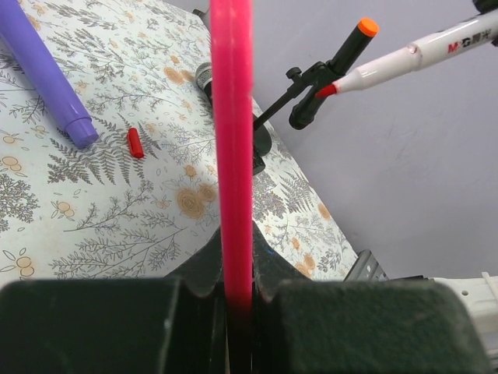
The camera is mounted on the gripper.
- Which one is more distant from the lens: point x=429, y=73 or the pink tube at pixel x=232, y=140?
- Point x=429, y=73
- What distance separates the marker at pixel x=436, y=43 from the camera?
- 9.9cm
- Which is nearer to the camera, would you say: point x=344, y=298 or the small red cap at pixel x=135, y=142?
- Point x=344, y=298
- Judge whether point x=144, y=181 lies more than 50cm away from the camera. Answer yes or no.
- No
- Please report the distance between the lens and point x=327, y=83.
- 54.0cm
- Out of point x=358, y=106 and point x=235, y=236, which is closer in?
- Point x=235, y=236
- what is distance of point x=400, y=62 to the camera
- 10.1cm
